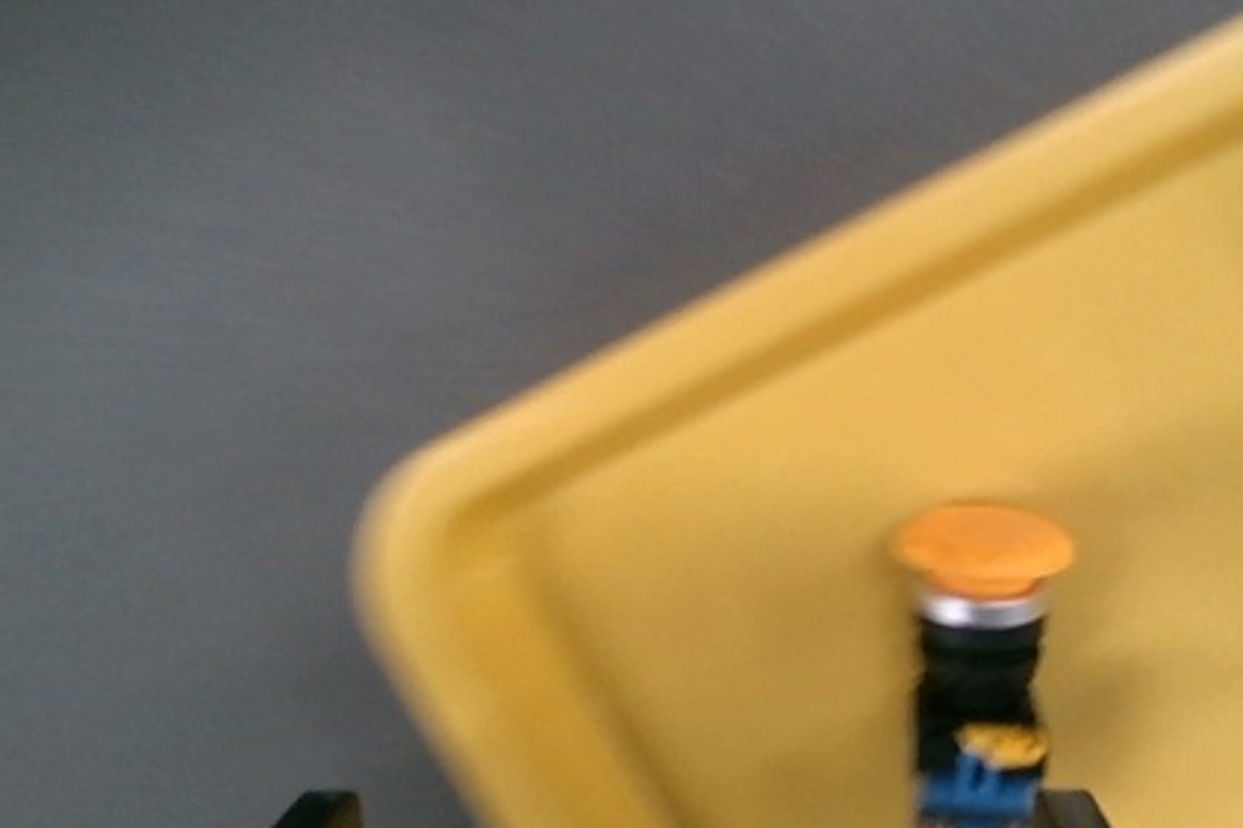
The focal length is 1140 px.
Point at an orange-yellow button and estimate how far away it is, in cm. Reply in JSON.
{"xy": [973, 549], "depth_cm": 24.8}
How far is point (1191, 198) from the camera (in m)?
0.248
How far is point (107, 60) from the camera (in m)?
0.275
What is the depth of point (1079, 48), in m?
0.247
